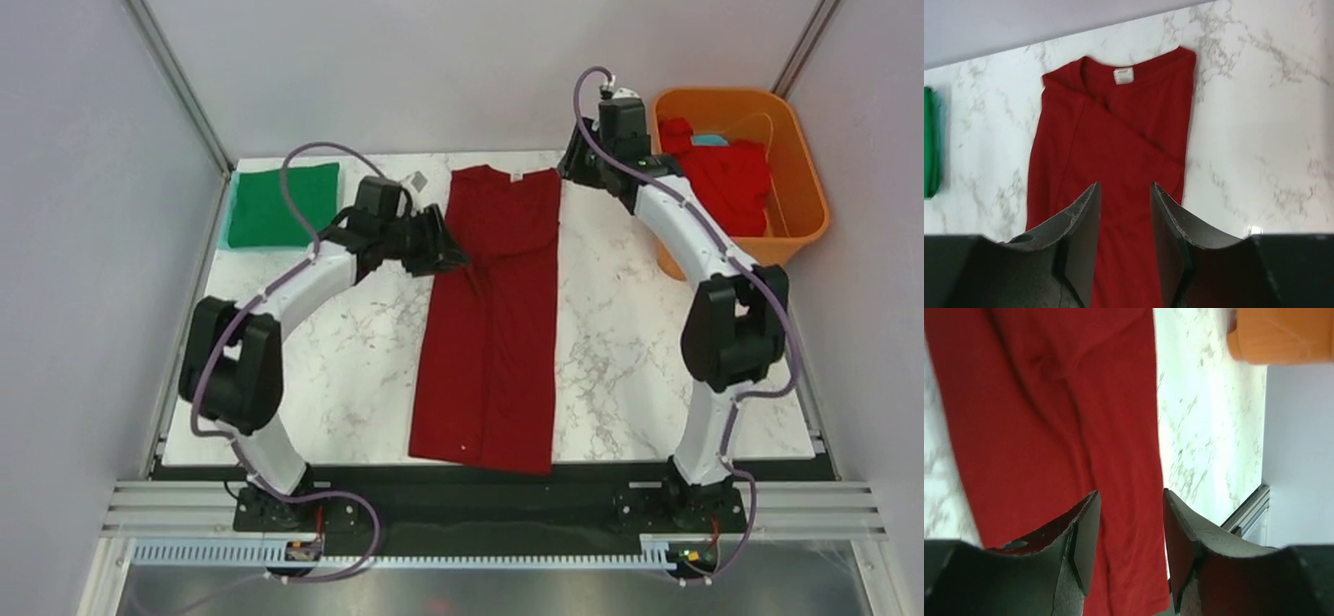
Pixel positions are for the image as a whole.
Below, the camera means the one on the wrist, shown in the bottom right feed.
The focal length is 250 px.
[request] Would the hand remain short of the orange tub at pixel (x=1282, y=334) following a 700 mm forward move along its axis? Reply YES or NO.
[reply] NO
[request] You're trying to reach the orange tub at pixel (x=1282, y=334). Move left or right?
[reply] Right, judging by the image.
